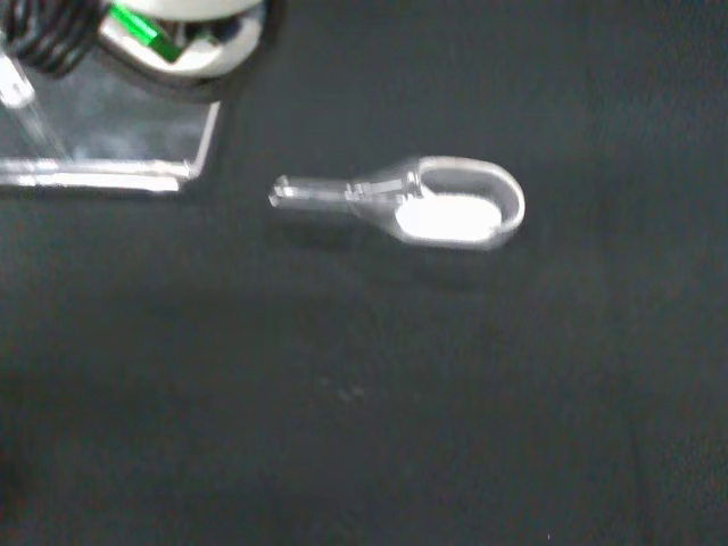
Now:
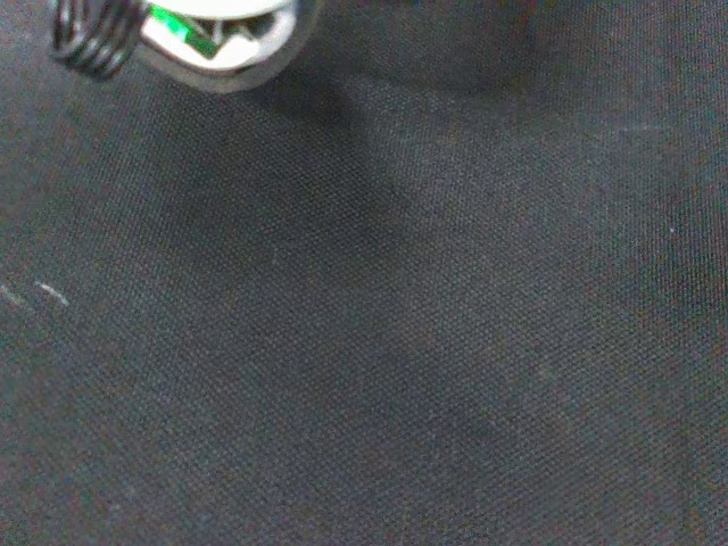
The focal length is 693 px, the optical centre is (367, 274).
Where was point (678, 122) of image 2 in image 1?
[623, 281]
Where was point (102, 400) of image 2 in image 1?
[391, 430]
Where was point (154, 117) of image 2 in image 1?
[384, 308]
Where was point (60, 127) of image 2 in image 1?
[347, 318]
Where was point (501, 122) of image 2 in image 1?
[539, 291]
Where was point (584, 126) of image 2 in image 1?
[578, 288]
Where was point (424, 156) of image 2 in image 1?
[506, 311]
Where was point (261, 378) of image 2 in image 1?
[452, 416]
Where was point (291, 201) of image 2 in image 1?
[451, 339]
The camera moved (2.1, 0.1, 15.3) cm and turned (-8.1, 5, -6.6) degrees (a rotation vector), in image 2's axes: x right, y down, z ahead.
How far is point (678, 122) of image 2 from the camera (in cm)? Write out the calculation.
In image 1: (623, 281)
Lens distortion: small
Corrected for the turn = (623, 281) rotated by (8.1, -5, 6.6) degrees = (561, 209)
Shift in x = 561 - 678 = -117 px
Pixels from centre = 561 - 367 = 194 px
Depth = (focal length × move right - pixels from centre × move ahead) / shift = (693 × 2.1 - 194 × 15.3) / (-117) = (1455.3 - 2968.2) / (-117) = -1512.9 / (-117) = 12.9 cm
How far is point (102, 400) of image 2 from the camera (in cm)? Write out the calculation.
In image 1: (391, 430)
Lens distortion: small
Corrected for the turn = (391, 430) rotated by (8.1, -5, 6.6) degrees = (318, 328)
Shift in x = 318 - 102 = 216 px
Pixels from centre = 318 - 367 = -49 px
Depth = (focal length × move right - pixels from centre × move ahead) / shift = (693 × 2.1 - (-49) × 15.3) / 216 = (1455.3 - (-749.7)) / 216 = 2205 / 216 = 10.2 cm
